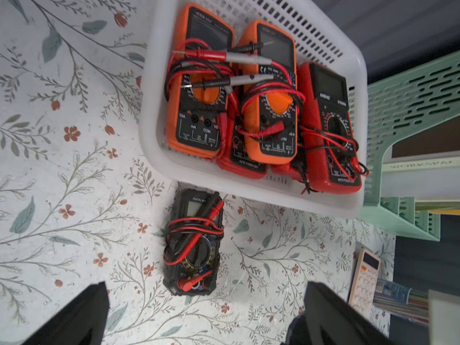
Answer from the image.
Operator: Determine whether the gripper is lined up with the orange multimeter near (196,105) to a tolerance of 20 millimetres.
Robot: No.
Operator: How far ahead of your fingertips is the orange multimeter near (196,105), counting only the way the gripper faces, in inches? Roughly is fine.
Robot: 8 inches.
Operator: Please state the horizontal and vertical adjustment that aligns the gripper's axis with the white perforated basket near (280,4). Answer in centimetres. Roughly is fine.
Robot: Right 10 centimetres, then up 15 centimetres.
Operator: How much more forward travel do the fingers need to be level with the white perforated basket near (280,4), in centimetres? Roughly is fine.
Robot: 29 centimetres.
